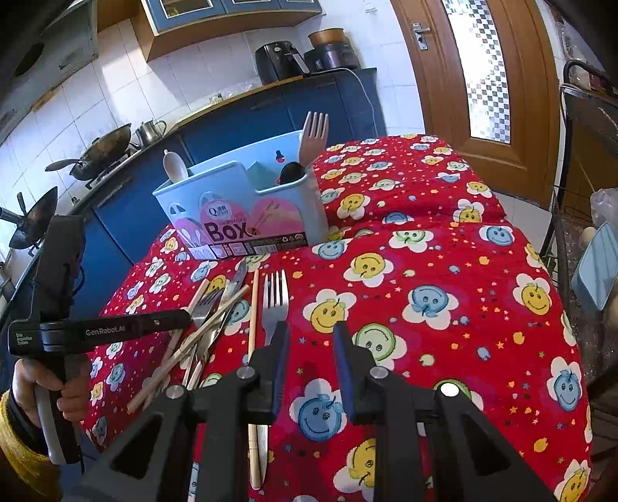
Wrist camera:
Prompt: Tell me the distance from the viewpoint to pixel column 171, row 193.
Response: It's 224 mm away.

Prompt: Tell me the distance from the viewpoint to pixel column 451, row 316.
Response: It's 134 mm away.

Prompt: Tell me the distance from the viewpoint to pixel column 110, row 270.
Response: It's 599 mm away.

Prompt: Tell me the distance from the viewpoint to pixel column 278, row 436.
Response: It's 114 mm away.

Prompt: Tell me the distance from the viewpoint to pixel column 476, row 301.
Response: It's 134 mm away.

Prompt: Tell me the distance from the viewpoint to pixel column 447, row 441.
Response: It's 46 mm away.

